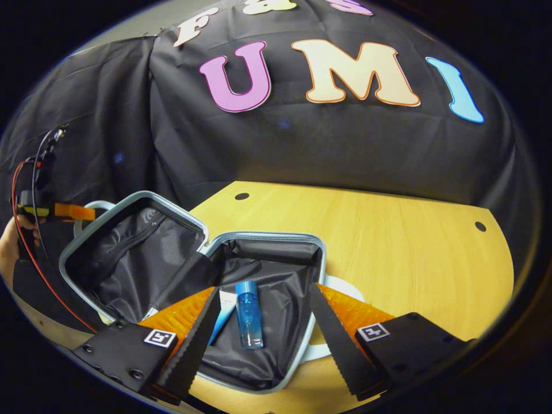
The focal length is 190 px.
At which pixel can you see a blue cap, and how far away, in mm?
[245,287], 297 mm

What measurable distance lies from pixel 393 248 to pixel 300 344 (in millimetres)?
319

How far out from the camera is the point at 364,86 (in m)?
0.396

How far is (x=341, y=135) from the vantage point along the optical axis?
525 mm

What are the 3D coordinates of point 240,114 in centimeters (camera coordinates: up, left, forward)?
(39.4, 12.6, 60.6)

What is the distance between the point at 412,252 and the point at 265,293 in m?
0.347

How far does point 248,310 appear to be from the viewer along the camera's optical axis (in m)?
0.254

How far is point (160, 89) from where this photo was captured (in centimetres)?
62.9

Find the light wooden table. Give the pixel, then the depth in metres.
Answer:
[401, 253], 0.341 metres

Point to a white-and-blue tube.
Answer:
(222, 313)

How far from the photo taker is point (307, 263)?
0.333 meters

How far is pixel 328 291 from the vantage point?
0.403 ft

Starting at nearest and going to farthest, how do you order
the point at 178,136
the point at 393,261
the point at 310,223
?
the point at 393,261, the point at 310,223, the point at 178,136

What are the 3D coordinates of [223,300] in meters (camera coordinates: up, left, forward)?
(-0.190, 0.092, 0.283)

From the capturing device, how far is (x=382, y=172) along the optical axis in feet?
1.786

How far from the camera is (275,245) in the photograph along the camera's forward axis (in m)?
0.347

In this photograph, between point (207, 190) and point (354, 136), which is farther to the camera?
point (207, 190)

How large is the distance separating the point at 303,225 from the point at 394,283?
286mm

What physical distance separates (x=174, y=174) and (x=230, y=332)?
0.969m

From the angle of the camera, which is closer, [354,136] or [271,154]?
[354,136]
